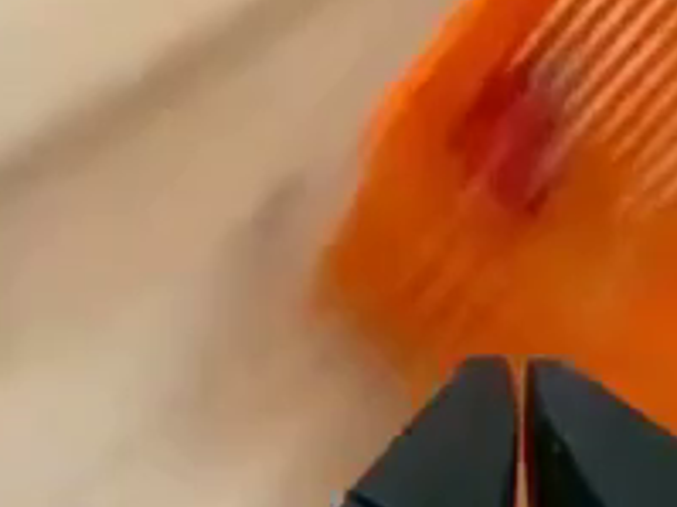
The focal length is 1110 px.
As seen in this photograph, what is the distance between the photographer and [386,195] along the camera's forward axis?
0.21m

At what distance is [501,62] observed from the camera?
292 millimetres

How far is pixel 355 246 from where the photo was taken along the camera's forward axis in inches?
9.18

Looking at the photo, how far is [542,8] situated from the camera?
31.1 cm

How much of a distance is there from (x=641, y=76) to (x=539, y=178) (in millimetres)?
58

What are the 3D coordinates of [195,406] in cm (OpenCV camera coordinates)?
(-2.8, 3.0, 22.2)

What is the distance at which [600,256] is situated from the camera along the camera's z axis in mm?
293

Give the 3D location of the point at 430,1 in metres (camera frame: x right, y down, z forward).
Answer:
(0.028, -0.074, 0.321)

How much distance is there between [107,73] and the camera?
0.838 feet

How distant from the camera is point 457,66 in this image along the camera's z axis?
23.0cm

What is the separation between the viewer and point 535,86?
11.74 inches

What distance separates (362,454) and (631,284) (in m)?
0.10

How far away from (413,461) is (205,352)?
151 mm

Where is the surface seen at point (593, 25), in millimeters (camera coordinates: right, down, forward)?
(76, -68, 321)

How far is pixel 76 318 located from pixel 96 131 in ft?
0.15

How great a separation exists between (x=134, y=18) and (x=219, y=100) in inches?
1.12

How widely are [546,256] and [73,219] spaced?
12.0cm

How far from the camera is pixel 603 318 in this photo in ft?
0.92
